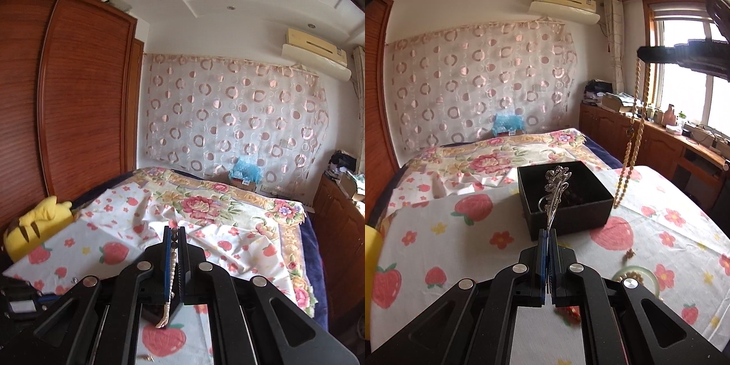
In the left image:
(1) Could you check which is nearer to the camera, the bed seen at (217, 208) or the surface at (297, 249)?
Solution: The surface at (297, 249)
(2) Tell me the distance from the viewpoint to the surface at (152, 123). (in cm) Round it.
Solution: Approximately 220 cm
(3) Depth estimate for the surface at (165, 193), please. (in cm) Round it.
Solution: Approximately 128 cm
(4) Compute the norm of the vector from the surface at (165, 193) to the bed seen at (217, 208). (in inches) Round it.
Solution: Approximately 16 in
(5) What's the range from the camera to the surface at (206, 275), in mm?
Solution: Approximately 72 mm
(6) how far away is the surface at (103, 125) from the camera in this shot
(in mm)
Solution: Approximately 1079 mm
